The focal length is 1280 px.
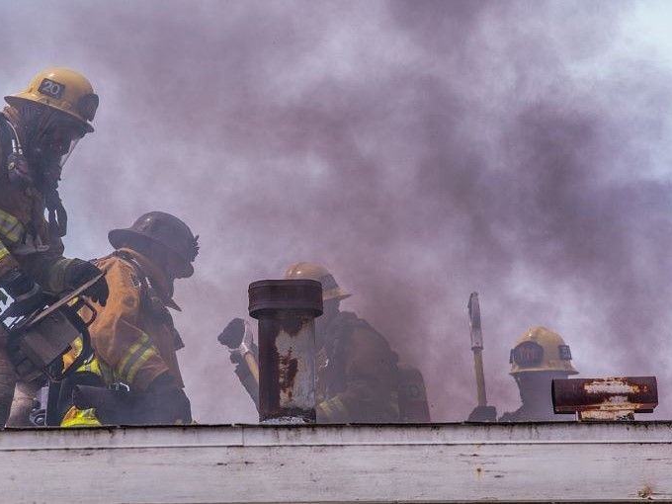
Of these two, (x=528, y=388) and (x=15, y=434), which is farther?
(x=528, y=388)

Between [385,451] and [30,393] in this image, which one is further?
[30,393]

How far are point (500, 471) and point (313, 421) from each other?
181 cm

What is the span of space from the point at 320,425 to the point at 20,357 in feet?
16.1

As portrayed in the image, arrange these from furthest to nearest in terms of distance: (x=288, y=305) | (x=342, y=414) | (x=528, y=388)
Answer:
1. (x=528, y=388)
2. (x=342, y=414)
3. (x=288, y=305)

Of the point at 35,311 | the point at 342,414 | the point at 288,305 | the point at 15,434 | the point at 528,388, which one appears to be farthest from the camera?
the point at 528,388

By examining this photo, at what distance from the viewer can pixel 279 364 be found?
287 inches

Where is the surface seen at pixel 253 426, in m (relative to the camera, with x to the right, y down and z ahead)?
(-0.37, 0.78, 5.73)

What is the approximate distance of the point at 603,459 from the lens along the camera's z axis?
5855mm

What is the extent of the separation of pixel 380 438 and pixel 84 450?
4.35 feet

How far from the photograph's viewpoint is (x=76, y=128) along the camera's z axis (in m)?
11.2

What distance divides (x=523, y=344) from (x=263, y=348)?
1360cm

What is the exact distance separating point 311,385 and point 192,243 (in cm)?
624

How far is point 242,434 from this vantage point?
5.74 meters

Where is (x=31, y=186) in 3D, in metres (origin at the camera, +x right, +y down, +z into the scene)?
(-2.46, -0.53, 10.28)

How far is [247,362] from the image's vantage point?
14348mm

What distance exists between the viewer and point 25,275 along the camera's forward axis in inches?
401

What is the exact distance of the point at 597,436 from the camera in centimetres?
587

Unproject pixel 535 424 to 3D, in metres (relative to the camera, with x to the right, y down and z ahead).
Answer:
(0.90, 0.78, 5.85)

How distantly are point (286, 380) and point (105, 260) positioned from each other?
5.63 metres

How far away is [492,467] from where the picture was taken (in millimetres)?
5812

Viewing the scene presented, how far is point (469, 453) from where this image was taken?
580cm

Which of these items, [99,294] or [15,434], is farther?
[99,294]
